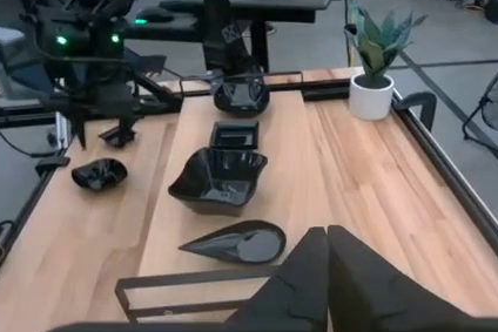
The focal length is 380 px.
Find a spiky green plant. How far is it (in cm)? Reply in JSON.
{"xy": [379, 41], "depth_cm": 74.5}
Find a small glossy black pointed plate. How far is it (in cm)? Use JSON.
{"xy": [249, 243], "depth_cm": 35.9}
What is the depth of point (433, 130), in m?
2.365
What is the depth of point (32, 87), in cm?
175.2
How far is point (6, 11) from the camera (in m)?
1.717
